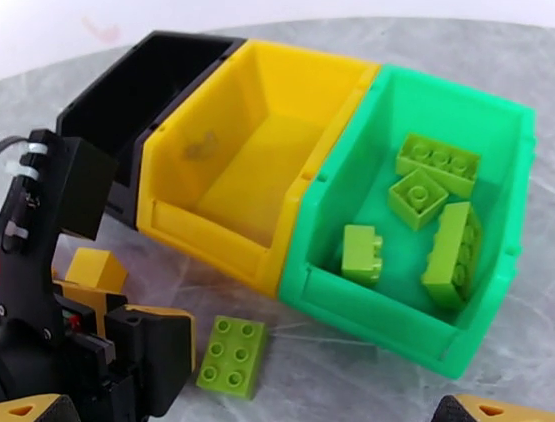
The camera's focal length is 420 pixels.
straight-line distance the black bin at (131, 99) to pixel (531, 37):
489 millimetres
depth to pixel (310, 148):
358 millimetres
the black bin at (131, 99) camera depth:
392 millimetres
farther object (pixel (335, 79) | the yellow bin at (212, 233)):
Pixel (335, 79)
distance from the green bin at (386, 322) to the yellow bin at (212, 233):
122 millimetres
